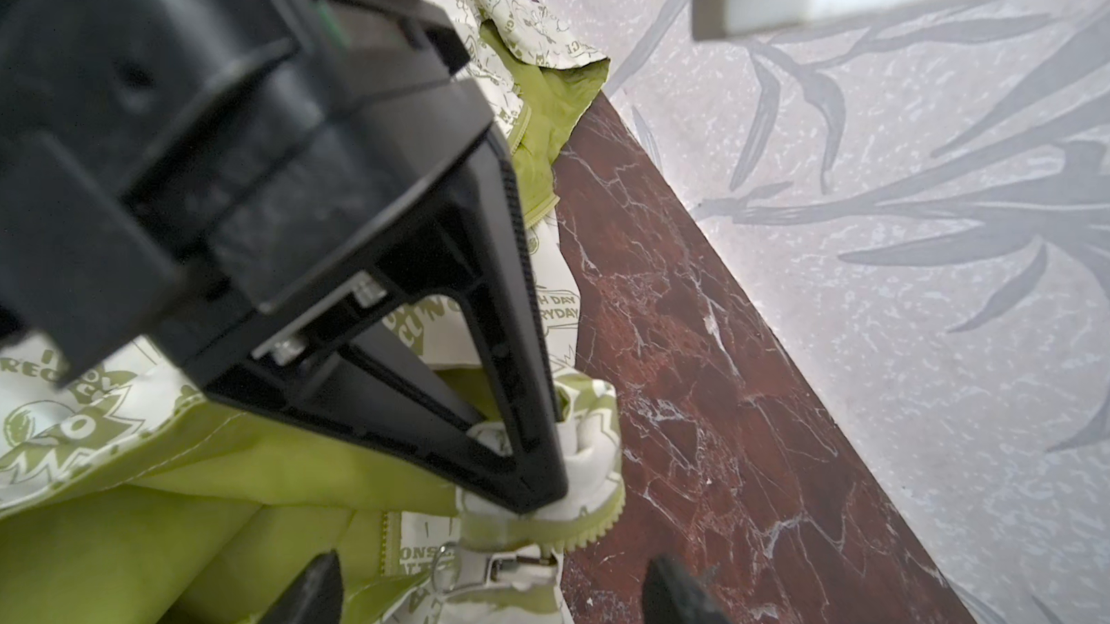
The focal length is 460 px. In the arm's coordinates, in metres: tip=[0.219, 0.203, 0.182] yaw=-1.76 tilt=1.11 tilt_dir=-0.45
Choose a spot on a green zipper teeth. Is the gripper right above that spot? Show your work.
Green zipper teeth: pixel (597, 528)
Where the gripper would land: (355, 602)
Error right in the picture ≈ 0.040 m
Error up in the picture ≈ 0.012 m
Picture right, in the arm's axes = (cos(yaw), sin(yaw)) = (cos(-1.76), sin(-1.76)) = (-0.188, -0.982)
Picture up, in the arm's axes = (-sin(yaw), cos(yaw)) = (0.982, -0.188)
Move = error right × picture right + error up × picture up = 0.040 × (-0.188, -0.982) + 0.012 × (0.982, -0.188) = (0.004, -0.042) m
Target = tip + move = (0.219, 0.203) + (0.004, -0.042) = (0.223, 0.161) m
Distance to move = √(0.004² + (-0.042)²) = 0.042 m
Lined up (within 0.02 m)? 0.042 ≥ 0.02, so no
